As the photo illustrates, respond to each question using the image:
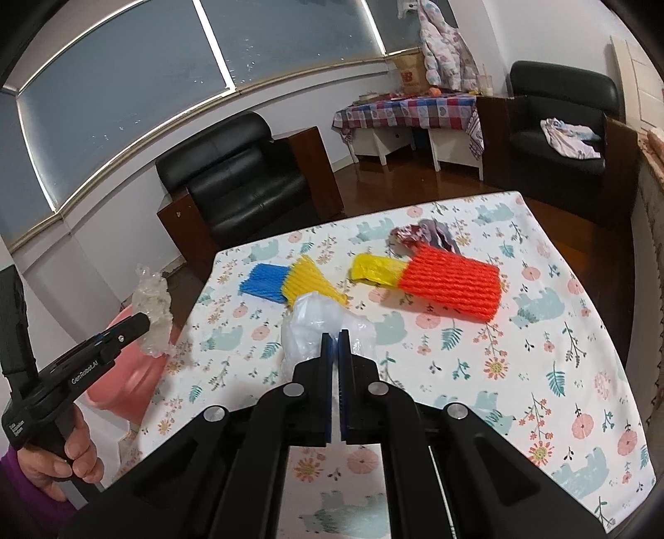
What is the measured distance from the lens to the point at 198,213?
1025mm

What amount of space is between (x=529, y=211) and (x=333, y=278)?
0.941 ft

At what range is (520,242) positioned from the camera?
247 millimetres

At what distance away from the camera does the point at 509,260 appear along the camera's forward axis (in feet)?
0.774

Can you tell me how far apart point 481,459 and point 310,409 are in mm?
55

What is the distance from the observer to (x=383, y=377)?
0.196 meters

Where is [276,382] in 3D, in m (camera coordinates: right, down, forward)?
(-0.054, 0.103, 0.222)

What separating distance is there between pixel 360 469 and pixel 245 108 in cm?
200.4

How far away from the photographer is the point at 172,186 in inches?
51.34

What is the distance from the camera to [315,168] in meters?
1.261

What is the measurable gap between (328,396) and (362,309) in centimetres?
18.2

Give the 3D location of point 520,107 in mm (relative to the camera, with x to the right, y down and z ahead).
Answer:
(1039, -921, 897)

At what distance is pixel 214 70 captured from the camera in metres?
1.235

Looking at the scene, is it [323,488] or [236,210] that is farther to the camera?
[236,210]

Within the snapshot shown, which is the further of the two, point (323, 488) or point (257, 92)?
point (257, 92)

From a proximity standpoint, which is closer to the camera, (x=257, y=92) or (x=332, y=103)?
(x=257, y=92)

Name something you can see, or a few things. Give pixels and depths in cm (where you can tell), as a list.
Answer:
- floral tablecloth [539, 373]: 14.1 cm
- crumpled foil wrapper [423, 234]: 26.7 cm
- blue foam net [265, 280]
- white plastic bag [315, 327]: 13.0 cm
- yellow foam net [309, 282]
- red foam net [452, 285]

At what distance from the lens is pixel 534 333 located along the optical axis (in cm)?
16.8
